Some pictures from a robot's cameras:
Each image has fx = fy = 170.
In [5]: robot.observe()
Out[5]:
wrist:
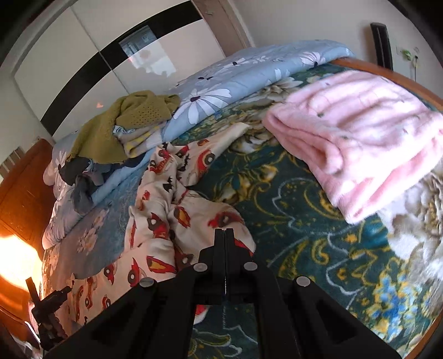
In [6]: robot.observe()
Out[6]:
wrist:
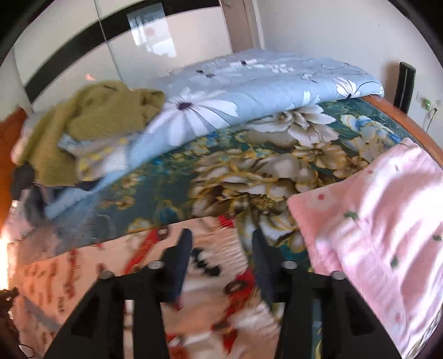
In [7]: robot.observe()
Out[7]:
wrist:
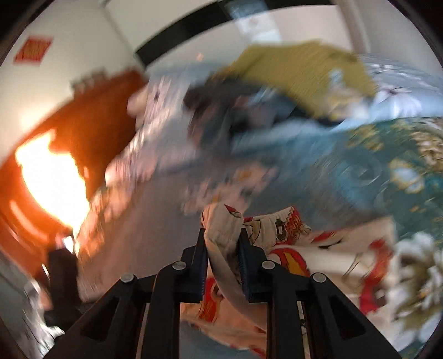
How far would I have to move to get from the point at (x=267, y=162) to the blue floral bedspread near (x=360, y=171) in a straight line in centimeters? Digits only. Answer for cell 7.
19.6
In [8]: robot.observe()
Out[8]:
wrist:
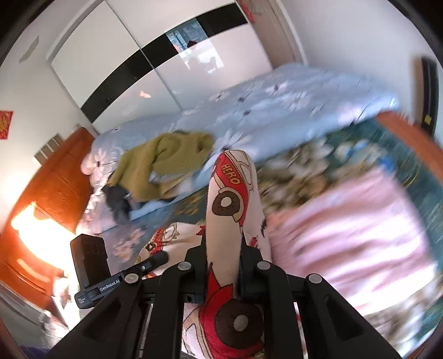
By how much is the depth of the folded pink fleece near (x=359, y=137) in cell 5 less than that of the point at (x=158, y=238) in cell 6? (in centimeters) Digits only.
8.9
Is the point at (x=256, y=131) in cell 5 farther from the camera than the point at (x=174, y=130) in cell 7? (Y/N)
N.
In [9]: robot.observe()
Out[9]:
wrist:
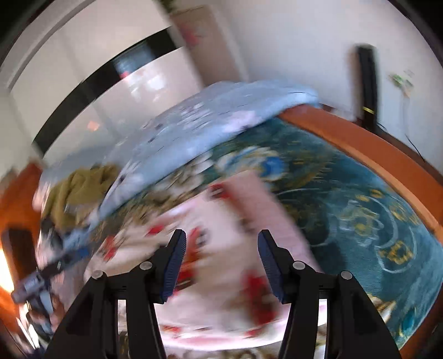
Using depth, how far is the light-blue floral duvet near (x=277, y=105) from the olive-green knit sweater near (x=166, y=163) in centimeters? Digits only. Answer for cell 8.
49.3
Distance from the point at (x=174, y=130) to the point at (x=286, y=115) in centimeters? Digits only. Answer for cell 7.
41.6
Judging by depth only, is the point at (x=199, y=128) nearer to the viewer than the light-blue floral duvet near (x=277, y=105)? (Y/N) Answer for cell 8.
N.
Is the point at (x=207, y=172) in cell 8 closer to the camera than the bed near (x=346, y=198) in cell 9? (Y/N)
N.
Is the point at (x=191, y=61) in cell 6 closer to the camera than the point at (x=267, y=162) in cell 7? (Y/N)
N.
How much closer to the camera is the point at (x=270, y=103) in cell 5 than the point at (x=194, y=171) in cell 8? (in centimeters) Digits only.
17.5
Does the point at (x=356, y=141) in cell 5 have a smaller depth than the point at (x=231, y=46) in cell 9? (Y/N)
Y.
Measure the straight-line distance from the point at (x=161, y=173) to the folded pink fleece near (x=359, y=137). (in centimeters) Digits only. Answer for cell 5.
32.5
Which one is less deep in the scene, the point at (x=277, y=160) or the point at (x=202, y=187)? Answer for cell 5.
point at (x=277, y=160)
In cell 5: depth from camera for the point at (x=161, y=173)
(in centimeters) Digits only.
32.0
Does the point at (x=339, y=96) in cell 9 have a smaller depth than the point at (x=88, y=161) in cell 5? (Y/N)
N.
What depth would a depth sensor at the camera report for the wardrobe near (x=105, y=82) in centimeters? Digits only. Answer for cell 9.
115.3
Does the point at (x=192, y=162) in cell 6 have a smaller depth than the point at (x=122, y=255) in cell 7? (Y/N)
Y.
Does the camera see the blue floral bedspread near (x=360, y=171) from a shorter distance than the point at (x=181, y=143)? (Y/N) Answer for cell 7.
Y.
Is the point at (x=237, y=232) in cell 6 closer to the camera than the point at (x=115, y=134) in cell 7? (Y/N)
Y.
